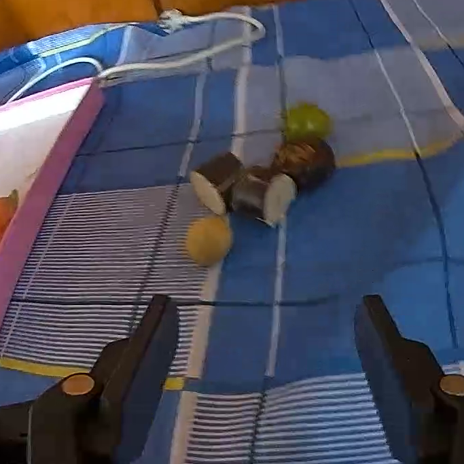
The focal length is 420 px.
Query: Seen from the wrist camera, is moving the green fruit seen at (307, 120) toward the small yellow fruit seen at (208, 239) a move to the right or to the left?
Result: Left.
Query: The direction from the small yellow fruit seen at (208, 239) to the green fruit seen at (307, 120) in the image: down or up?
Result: Up.
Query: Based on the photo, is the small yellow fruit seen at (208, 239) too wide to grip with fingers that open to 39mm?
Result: No.
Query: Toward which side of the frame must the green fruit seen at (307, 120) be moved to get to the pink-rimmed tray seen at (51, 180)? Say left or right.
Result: Left.
